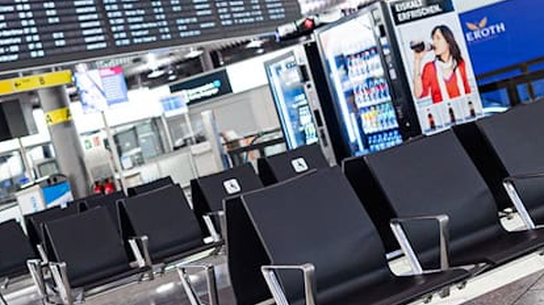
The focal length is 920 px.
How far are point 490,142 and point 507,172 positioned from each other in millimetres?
169

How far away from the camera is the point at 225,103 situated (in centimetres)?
2002

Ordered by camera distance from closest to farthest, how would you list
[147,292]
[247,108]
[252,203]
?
[252,203], [147,292], [247,108]

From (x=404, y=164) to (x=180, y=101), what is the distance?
20.7 metres

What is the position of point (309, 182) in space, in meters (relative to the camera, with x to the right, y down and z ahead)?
(0.16, 0.13, 3.88)

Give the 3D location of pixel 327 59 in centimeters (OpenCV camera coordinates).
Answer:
(66, -110, 1107)

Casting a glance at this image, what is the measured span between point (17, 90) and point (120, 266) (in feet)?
13.0

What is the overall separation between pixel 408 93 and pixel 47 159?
16.0 m

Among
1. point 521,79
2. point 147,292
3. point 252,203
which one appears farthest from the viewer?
point 521,79

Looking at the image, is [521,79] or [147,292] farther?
[521,79]

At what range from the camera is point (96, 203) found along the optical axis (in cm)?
891

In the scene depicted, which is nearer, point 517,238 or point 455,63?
point 517,238

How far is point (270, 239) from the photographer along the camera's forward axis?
363cm

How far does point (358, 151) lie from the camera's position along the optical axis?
11091mm

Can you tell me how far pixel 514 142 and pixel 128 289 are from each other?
4970 mm

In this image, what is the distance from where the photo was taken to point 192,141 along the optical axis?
66.2ft

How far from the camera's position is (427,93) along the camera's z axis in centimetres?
994

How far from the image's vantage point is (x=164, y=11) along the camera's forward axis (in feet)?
30.9

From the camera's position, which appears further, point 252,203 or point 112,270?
point 112,270

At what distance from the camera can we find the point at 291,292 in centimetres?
370

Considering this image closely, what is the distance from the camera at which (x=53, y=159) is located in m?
24.0

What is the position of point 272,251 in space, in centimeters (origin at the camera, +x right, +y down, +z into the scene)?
(0, 39, 361)

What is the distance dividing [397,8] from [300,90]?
3.02 meters
